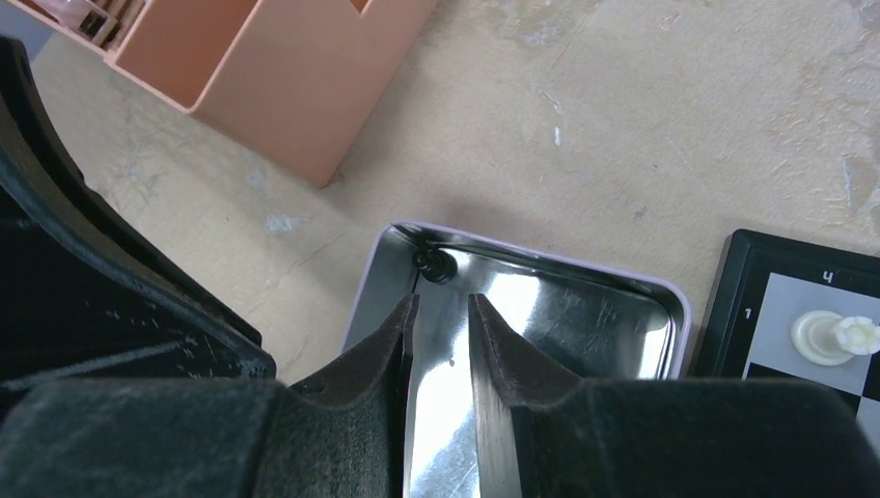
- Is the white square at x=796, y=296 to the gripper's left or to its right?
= right
